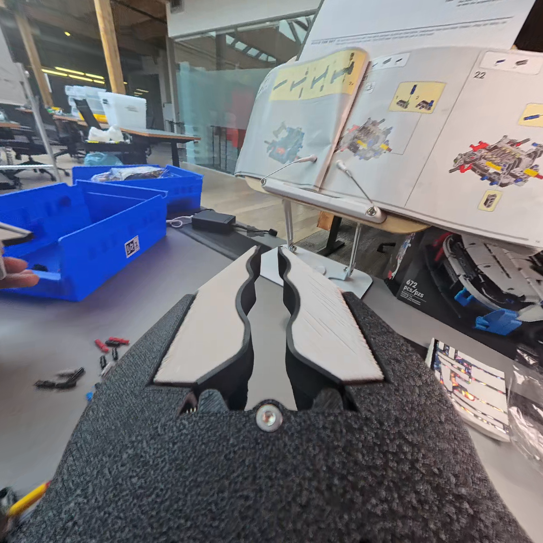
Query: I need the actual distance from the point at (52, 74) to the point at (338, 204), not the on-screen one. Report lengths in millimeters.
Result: 7434 millimeters.
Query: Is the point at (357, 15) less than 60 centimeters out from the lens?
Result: Yes.
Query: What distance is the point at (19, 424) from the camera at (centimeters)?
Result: 20 centimeters.
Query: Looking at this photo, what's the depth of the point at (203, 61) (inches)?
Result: 186 inches.
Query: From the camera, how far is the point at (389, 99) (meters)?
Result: 0.30 meters.
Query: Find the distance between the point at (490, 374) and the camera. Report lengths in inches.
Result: 11 inches.
